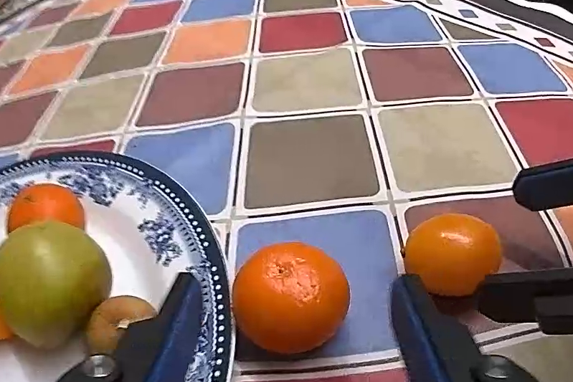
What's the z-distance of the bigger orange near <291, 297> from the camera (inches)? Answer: 5.3 inches
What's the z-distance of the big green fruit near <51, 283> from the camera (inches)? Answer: 5.2 inches
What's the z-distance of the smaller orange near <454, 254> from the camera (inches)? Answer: 5.8 inches
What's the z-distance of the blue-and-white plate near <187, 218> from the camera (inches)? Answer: 7.2 inches
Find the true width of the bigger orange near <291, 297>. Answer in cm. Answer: 3.9 centimetres
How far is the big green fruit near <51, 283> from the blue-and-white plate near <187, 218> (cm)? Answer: 6.7 centimetres
